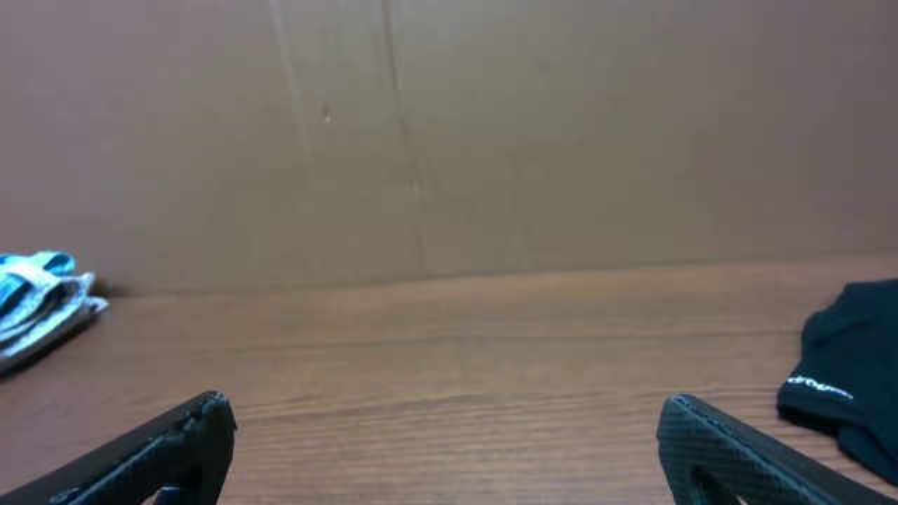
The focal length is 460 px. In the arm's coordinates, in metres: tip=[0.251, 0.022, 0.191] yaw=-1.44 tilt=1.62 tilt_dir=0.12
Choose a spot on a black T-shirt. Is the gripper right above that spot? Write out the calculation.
Black T-shirt: at (849, 366)
Spot straight below the gripper: below the picture
Gap right in the picture ≈ 0.293 m
Gap up in the picture ≈ 0.221 m
Picture right, in the arm's axes = (cos(yaw), sin(yaw)) = (cos(-1.44), sin(-1.44)) = (0.130, -0.991)
Picture up, in the arm's axes = (-sin(yaw), cos(yaw)) = (0.991, 0.130)
Move = gap right · picture right + gap up · picture up = 0.293 · (0.130, -0.991) + 0.221 · (0.991, 0.130) = (0.257, -0.262) m
New position = tip + move = (0.251, 0.022) + (0.257, -0.262) = (0.508, -0.240) m
Distance to move = √(0.257² + (-0.262)²) = 0.367 m
Lined up (within 0.02 m)? 0.367 ≥ 0.02, so no
